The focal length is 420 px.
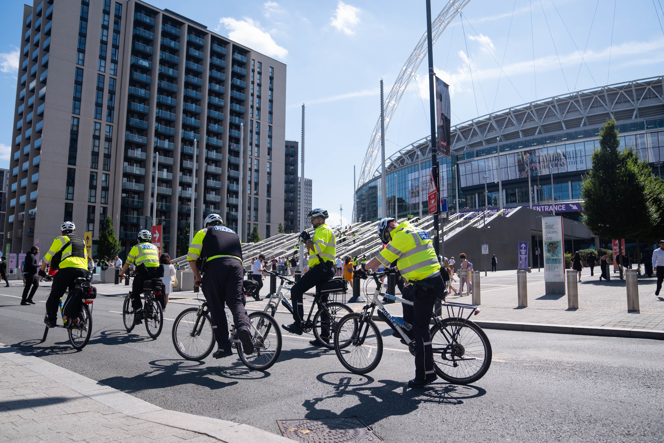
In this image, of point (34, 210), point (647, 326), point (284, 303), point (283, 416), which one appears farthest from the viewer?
point (34, 210)

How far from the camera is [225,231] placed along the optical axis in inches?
195

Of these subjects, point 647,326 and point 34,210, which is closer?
point 647,326

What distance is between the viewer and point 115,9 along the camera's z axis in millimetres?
58625

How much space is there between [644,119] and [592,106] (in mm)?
10968

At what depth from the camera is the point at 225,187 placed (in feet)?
222

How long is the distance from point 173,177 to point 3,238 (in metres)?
25.9

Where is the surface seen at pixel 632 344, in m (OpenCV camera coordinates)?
(4.70, 1.91, 6.52)

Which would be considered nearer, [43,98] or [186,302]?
[186,302]

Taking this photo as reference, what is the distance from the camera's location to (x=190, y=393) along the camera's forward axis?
4016mm

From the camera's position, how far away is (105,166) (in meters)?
57.2

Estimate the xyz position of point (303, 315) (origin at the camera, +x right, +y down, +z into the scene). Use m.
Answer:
(-0.41, 1.36, 6.02)

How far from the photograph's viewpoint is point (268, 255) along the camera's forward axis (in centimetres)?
4091

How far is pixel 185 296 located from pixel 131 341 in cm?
1124

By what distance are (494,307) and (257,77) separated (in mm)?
71324

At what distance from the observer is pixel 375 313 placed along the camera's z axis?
1039 centimetres

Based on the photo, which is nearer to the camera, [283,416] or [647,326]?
[283,416]

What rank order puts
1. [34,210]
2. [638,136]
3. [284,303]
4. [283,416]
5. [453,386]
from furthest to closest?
[638,136]
[34,210]
[284,303]
[453,386]
[283,416]

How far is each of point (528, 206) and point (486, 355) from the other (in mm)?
72128

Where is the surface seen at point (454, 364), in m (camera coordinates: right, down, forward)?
(1.25, 1.46, 4.28)

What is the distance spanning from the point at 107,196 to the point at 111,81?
52.7 ft

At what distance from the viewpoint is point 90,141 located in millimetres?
55656

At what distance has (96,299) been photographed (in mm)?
14664
